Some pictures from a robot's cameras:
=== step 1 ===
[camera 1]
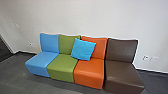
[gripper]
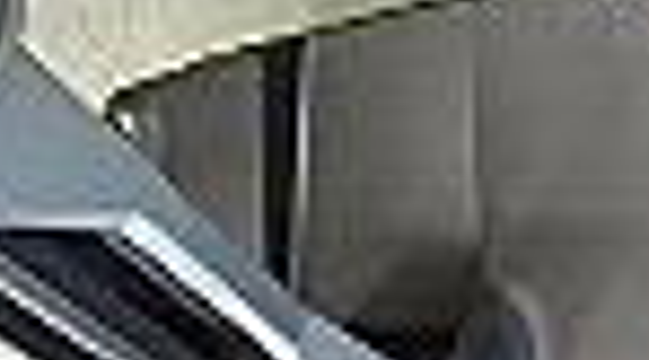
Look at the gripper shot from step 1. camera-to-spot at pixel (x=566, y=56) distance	17.6 in
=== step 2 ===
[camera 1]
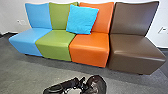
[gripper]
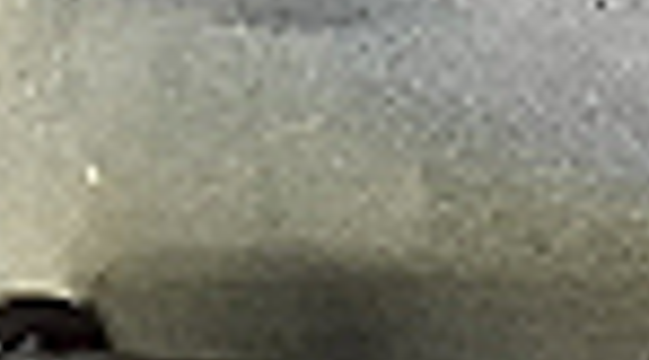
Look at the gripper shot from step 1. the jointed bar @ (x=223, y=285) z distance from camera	13.0 in
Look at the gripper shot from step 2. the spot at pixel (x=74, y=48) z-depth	26.4 in
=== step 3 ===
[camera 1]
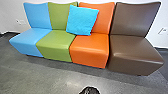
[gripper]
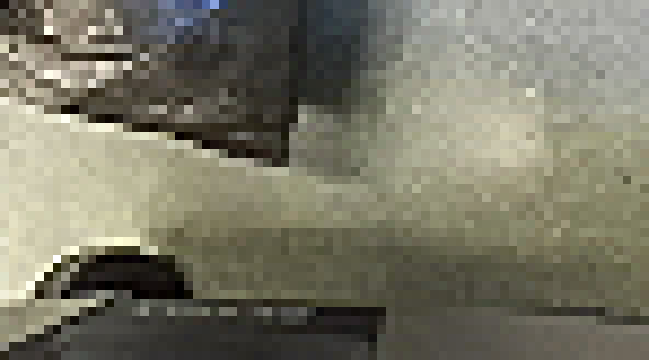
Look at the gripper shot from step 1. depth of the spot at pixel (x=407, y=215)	22.1 in
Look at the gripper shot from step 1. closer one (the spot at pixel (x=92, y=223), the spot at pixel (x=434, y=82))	The spot at pixel (x=92, y=223)
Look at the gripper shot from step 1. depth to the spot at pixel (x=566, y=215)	17.4 in
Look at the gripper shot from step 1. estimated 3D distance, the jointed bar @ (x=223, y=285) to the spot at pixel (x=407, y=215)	10.0 in
